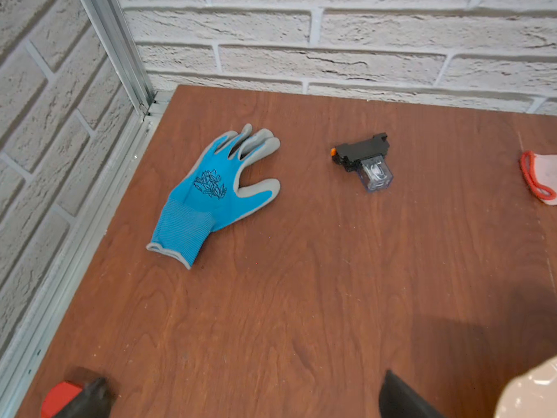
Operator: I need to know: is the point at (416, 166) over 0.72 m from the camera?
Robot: no
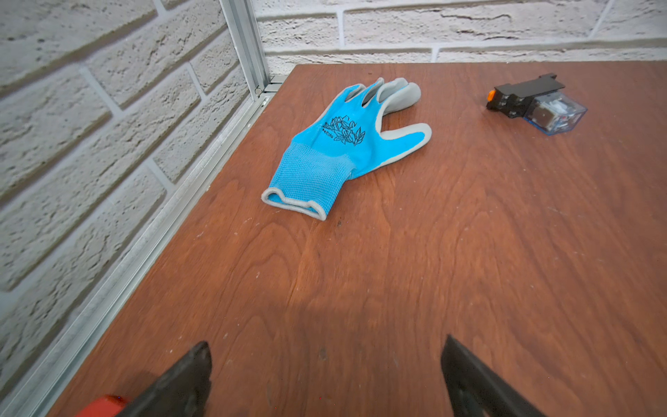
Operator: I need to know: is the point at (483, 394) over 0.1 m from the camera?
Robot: no
